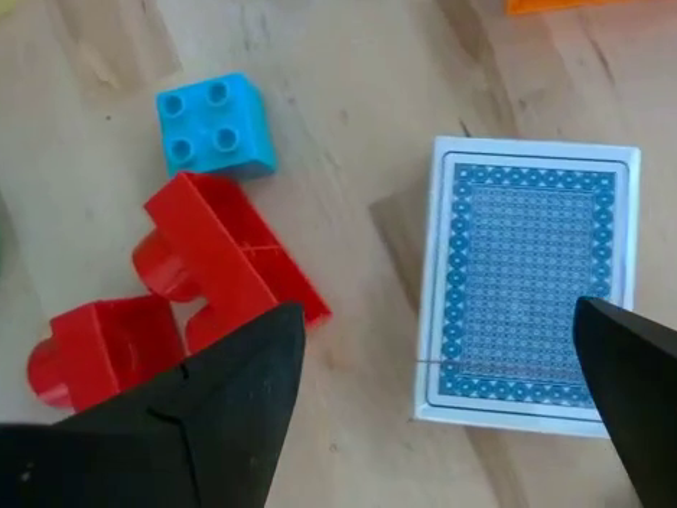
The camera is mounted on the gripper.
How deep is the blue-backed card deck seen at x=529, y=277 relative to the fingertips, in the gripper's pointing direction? approx. 3.9 centimeters
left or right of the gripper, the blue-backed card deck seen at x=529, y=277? right
